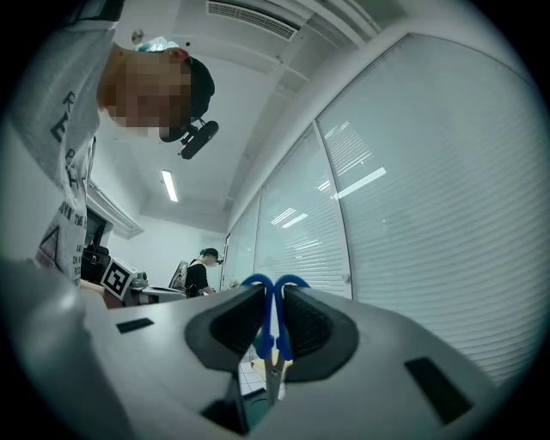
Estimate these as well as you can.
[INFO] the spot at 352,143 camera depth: 0.59 meters
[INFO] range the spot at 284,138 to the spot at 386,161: 1.45 meters
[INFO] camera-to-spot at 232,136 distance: 2.21 meters
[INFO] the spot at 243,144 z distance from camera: 2.40 meters
